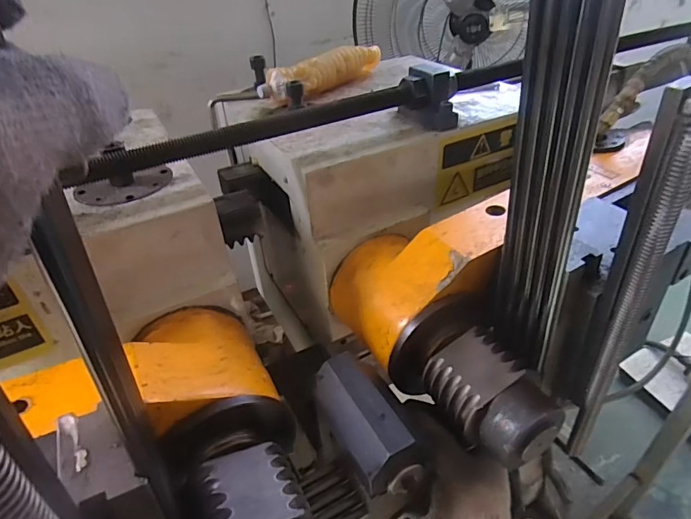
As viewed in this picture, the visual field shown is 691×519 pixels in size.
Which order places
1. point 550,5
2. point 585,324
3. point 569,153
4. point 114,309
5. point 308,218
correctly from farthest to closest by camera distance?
point 308,218 > point 114,309 > point 585,324 > point 569,153 > point 550,5

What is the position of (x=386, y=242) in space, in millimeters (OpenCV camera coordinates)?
(49, -20, 535)

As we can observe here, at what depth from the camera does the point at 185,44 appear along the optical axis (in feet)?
4.947

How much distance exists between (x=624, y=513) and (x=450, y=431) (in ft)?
4.411

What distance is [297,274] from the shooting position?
24.85 inches

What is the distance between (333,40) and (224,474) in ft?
5.779

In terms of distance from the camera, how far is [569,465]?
1487 mm

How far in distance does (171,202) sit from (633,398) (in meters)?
1.786

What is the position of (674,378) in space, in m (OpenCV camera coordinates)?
(1.216, 0.440, 1.672)

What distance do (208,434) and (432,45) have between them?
1595 mm

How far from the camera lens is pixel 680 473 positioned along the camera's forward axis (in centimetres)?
148.1

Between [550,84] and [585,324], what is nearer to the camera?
[550,84]

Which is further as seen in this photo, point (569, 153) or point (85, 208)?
point (85, 208)

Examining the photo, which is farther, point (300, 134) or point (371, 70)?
point (371, 70)

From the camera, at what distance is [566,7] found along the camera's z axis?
0.255 meters

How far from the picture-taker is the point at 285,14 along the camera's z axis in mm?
1696

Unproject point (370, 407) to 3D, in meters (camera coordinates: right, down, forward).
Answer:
(0.021, 0.122, 0.375)

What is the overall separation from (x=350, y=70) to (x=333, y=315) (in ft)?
1.288

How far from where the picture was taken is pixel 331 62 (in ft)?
2.227

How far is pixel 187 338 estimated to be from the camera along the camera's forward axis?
0.404m

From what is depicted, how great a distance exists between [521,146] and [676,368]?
5.934ft

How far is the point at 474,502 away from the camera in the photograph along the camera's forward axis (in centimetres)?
37.5

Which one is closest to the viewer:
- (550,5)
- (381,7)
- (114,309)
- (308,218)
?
(550,5)
